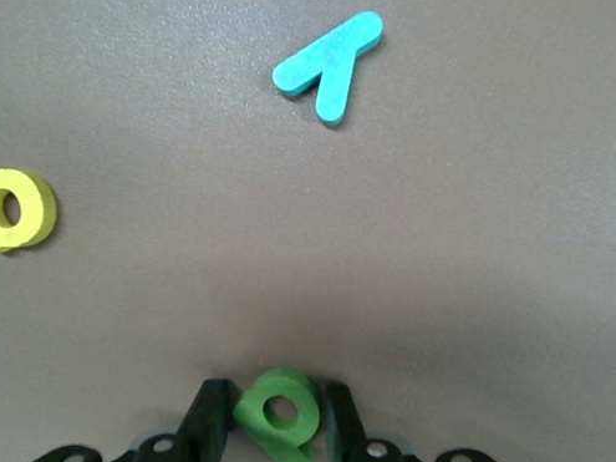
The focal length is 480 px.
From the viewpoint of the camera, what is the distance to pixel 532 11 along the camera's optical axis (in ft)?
0.47

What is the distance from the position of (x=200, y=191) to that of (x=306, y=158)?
3.5 centimetres

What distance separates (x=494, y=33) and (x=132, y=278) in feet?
0.45

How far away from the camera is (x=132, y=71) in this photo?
0.493ft

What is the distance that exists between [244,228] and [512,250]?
8.4 centimetres

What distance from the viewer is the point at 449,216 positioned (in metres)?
0.15

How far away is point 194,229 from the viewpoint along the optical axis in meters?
0.15

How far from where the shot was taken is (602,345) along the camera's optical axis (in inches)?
5.90

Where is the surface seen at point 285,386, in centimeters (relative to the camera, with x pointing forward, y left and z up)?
(14.9, 0.7, -4.9)

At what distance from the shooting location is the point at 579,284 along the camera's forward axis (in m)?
0.15

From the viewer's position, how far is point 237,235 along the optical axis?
0.15m

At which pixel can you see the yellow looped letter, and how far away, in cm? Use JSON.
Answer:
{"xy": [10, 212], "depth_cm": 15.5}

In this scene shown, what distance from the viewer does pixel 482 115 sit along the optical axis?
5.75 inches

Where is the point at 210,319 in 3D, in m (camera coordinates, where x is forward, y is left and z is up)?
(0.156, 0.031, -0.029)

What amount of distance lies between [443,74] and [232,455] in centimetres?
14.0

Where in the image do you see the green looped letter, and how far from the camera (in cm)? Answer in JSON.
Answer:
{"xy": [279, 415], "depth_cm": 15.6}
